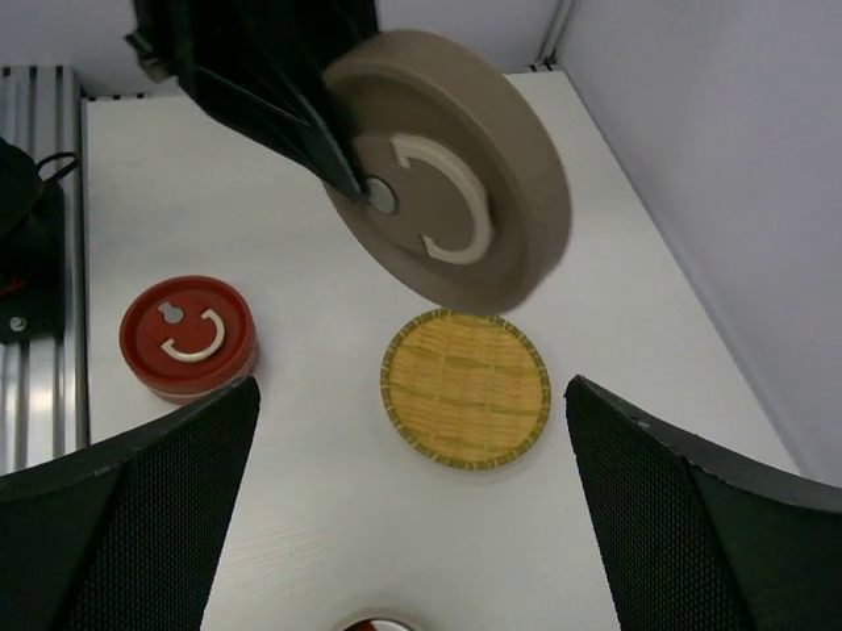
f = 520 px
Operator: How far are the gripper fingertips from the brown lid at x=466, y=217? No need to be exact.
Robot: 7 cm in a straight line.
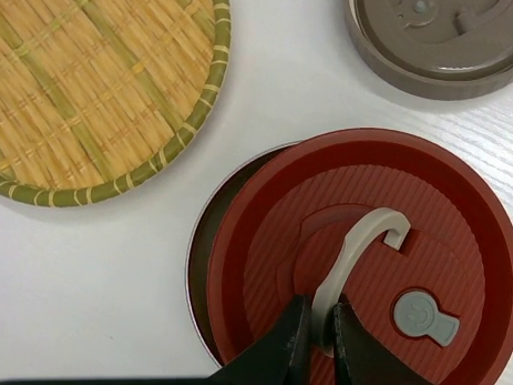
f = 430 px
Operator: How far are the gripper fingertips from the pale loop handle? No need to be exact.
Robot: 4 cm in a straight line.
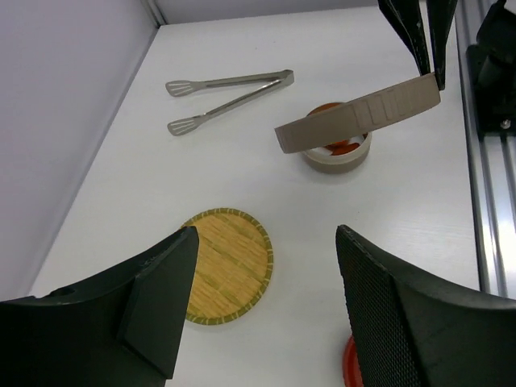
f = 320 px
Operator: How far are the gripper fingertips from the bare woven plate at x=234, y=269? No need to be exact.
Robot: 34 cm in a straight line.
